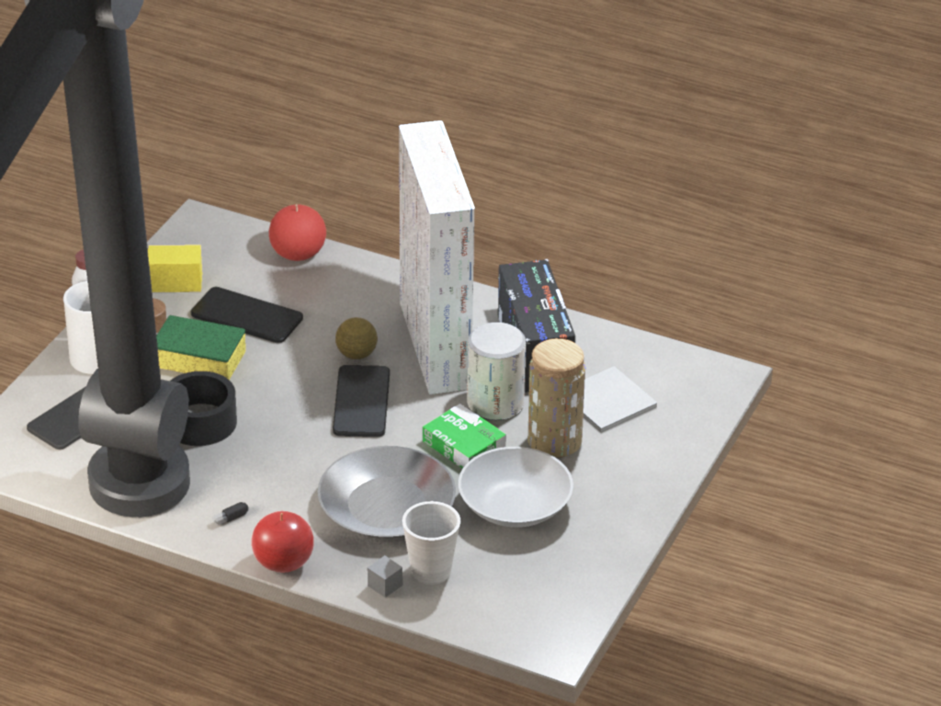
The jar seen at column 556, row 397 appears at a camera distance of 3.54 m.
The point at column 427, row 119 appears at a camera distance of 5.32 m.
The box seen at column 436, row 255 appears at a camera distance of 3.57 m.
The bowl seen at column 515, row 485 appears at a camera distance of 3.56 m.
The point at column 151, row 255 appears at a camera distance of 3.86 m.
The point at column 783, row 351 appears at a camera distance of 4.77 m.
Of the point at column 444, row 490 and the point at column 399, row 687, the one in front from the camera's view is the point at column 444, row 490.
